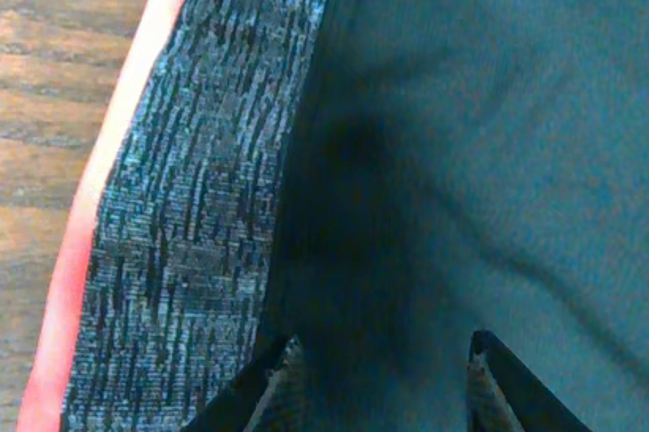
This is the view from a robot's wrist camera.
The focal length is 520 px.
Question: Work out how far left or right the dark garment at (575,169) is from the claw.
Answer: Right by 6.6 cm.

Question: Along the approach direction, how far is the dark garment at (575,169) past the fingertips?
Answer: Around 7.9 cm.

